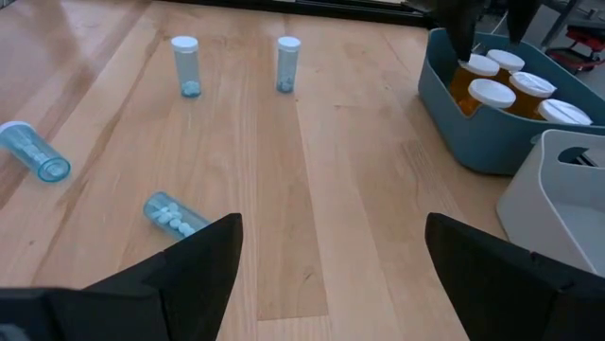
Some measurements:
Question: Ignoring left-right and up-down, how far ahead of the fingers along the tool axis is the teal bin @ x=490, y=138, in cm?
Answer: approximately 18.2 centimeters

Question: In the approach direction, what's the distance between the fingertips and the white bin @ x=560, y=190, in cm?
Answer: approximately 17.0 centimeters

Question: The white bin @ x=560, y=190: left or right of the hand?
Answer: right

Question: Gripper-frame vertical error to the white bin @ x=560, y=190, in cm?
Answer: 6.2 centimeters down

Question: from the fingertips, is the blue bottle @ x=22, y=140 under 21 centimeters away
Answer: no

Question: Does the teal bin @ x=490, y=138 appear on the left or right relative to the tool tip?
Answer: right

